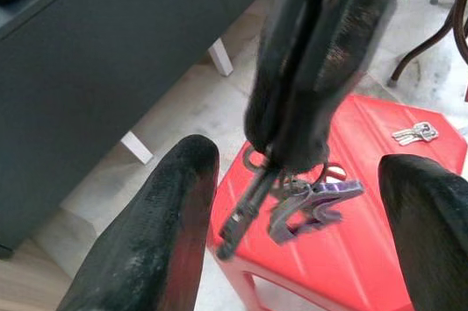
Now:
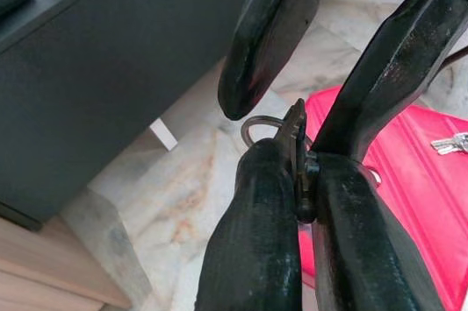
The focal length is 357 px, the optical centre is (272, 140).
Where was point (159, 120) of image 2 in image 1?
[130, 133]
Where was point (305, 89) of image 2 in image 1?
hidden
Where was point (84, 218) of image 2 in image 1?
[60, 240]
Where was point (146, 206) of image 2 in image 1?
hidden
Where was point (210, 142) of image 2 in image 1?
hidden
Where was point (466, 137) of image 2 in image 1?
[425, 126]
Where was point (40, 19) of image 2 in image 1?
out of view
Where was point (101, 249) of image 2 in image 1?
hidden
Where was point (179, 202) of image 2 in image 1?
hidden
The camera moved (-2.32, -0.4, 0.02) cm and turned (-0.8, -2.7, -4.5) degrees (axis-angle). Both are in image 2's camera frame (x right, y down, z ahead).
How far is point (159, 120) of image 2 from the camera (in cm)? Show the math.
Same point in image 1: (130, 133)
Lens distortion: small
Without the rotation = (130, 133) rotated by (0.8, 2.7, 4.5) degrees = (150, 118)
Shift in x = 150 − 159 = -9 px, too small to triangulate
Depth ≈ 97.3 cm
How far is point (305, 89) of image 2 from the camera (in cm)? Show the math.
Same point in image 1: hidden, so can't triangulate
Depth ≈ 109.9 cm
